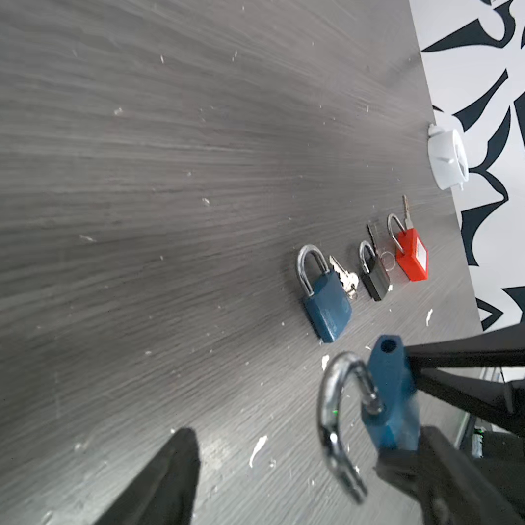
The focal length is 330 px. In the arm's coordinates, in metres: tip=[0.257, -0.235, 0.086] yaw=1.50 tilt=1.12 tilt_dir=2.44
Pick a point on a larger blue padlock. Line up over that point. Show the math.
Larger blue padlock: at (326, 302)
Where the gripper would land: (300, 450)
Offset right in the picture ≈ 0.099 m
Offset up in the picture ≈ 0.067 m
Picture right, in the arm's axes = (cos(yaw), sin(yaw)) = (cos(1.50), sin(1.50)) = (0.071, 0.997)
Picture up, in the arm's axes = (-sin(yaw), cos(yaw)) = (-0.997, 0.071)
Move = offset right * picture right + offset up * picture up = 0.099 * (0.071, 0.997) + 0.067 * (-0.997, 0.071) = (-0.060, 0.103) m
Target = tip + move = (0.257, -0.235) + (-0.060, 0.103) = (0.197, -0.132) m
Distance to move = sqrt((-0.060)^2 + 0.103^2) = 0.119 m
Lined up before the move (within 0.02 m)? 0.119 >= 0.02, so no
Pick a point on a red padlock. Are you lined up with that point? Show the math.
Red padlock: at (411, 249)
Where the gripper would land: (300, 450)
Offset right in the picture ≈ 0.253 m
Offset up in the picture ≈ 0.149 m
Picture right, in the arm's axes = (cos(yaw), sin(yaw)) = (cos(1.50), sin(1.50)) = (0.071, 0.997)
Picture up, in the arm's axes = (-sin(yaw), cos(yaw)) = (-0.997, 0.071)
Move = offset right * picture right + offset up * picture up = 0.253 * (0.071, 0.997) + 0.149 * (-0.997, 0.071) = (-0.131, 0.263) m
Target = tip + move = (0.257, -0.235) + (-0.131, 0.263) = (0.126, 0.028) m
Distance to move = sqrt((-0.131)^2 + 0.263^2) = 0.294 m
Lined up (within 0.02 m)? 0.294 >= 0.02, so no
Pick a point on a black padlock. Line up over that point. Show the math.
Black padlock: at (375, 278)
Where the gripper would land: (300, 450)
Offset right in the picture ≈ 0.182 m
Offset up in the picture ≈ 0.104 m
Picture right, in the arm's axes = (cos(yaw), sin(yaw)) = (cos(1.50), sin(1.50)) = (0.071, 0.997)
Picture up, in the arm's axes = (-sin(yaw), cos(yaw)) = (-0.997, 0.071)
Move = offset right * picture right + offset up * picture up = 0.182 * (0.071, 0.997) + 0.104 * (-0.997, 0.071) = (-0.091, 0.189) m
Target = tip + move = (0.257, -0.235) + (-0.091, 0.189) = (0.166, -0.046) m
Distance to move = sqrt((-0.091)^2 + 0.189^2) = 0.210 m
Lined up before the move (within 0.02 m)? 0.210 >= 0.02, so no
